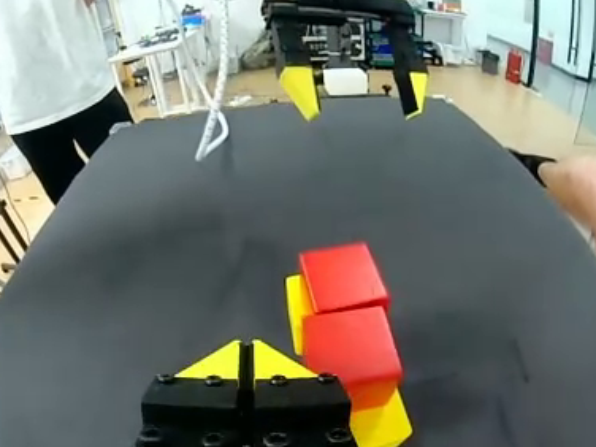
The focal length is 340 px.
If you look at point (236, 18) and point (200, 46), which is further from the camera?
point (236, 18)

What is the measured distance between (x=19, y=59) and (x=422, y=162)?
89.5 cm

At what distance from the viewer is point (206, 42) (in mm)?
3213

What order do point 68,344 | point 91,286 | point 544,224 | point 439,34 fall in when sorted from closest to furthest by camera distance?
point 68,344 < point 91,286 < point 544,224 < point 439,34

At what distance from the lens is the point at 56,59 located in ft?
1.933

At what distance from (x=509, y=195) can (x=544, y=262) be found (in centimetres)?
11.4

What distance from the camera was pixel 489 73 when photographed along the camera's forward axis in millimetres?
3672

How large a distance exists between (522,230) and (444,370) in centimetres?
20.0

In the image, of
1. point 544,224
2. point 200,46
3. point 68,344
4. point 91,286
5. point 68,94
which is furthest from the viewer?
point 200,46

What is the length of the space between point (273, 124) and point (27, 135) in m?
0.685

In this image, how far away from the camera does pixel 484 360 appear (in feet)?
0.676

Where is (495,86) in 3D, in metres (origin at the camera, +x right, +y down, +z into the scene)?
(2.359, -1.577, 3.204)

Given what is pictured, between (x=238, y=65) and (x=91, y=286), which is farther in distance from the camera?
(x=238, y=65)

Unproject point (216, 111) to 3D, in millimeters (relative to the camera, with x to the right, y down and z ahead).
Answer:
(-80, -113, 317)

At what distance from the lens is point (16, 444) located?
0.143 m

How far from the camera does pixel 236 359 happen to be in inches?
3.75

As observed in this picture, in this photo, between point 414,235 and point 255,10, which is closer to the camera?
point 414,235

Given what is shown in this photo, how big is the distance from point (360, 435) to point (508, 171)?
0.428 metres

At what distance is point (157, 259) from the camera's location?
0.302 m

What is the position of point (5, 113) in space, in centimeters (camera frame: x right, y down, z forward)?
(-74.4, -29.2, 58.4)

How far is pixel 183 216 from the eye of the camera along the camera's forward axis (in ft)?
1.155

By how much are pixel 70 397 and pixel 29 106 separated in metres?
0.778

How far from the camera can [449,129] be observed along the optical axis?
19.59 inches
